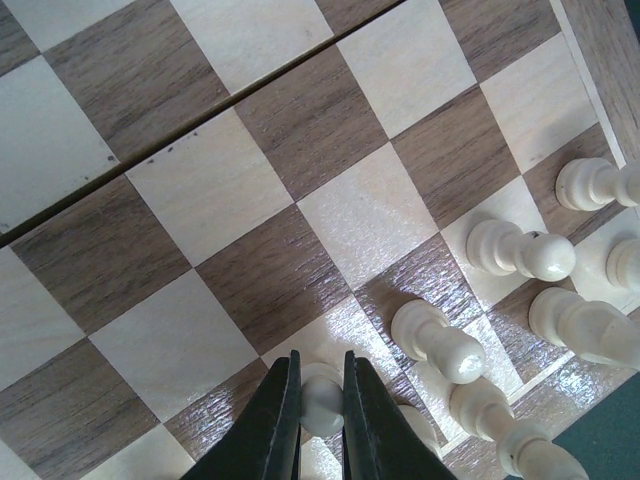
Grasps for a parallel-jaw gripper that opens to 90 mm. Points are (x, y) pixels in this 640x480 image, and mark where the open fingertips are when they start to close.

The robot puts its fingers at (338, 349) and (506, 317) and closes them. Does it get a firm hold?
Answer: Yes

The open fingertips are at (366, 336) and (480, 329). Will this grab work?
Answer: Yes

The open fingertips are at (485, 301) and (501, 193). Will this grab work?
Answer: Yes

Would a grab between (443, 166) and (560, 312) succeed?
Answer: No

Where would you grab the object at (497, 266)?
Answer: [[476, 212], [525, 284]]

